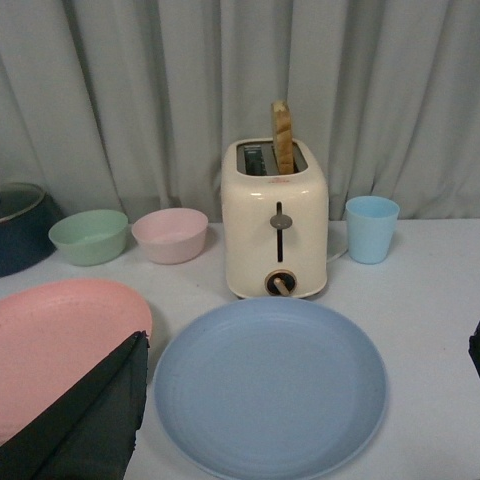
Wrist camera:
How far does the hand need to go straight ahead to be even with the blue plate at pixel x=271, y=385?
about 20.6 centimeters

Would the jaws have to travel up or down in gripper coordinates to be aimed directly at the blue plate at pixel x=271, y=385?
down

